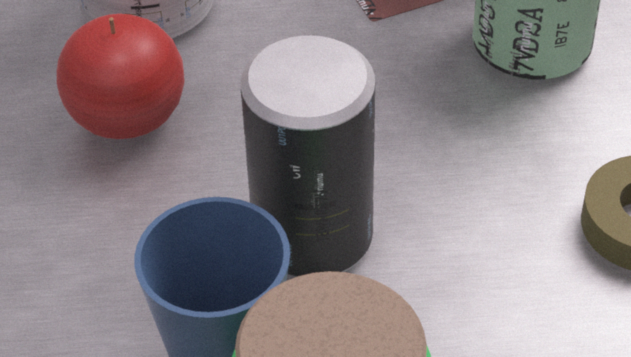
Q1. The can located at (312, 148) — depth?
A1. About 68.0 cm

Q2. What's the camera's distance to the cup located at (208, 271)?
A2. About 71.3 cm

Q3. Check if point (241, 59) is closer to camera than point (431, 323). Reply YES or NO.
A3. NO

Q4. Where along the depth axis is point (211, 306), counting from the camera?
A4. About 72.9 cm

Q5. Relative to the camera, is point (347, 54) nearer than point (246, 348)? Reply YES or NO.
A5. NO

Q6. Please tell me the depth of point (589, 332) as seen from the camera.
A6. About 73.2 cm

